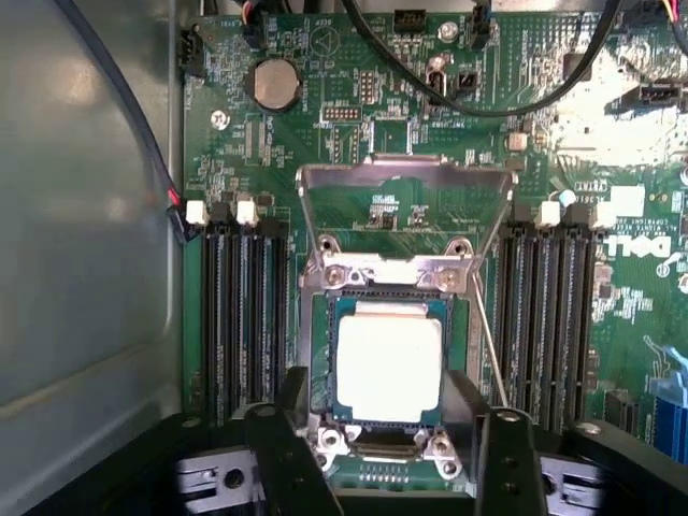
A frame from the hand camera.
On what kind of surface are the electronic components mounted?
A green circuit board
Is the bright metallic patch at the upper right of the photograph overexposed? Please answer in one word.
Yes
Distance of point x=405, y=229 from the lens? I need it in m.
0.181 metres.
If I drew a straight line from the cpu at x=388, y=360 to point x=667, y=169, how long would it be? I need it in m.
0.138 metres.
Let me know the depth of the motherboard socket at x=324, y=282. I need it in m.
0.178 metres.
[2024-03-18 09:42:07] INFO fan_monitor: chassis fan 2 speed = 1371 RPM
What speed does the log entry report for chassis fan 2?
The log entry reports a speed of 1371 RPM for chassis fan 2.
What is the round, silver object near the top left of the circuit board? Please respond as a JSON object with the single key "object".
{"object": "coin cell battery"}
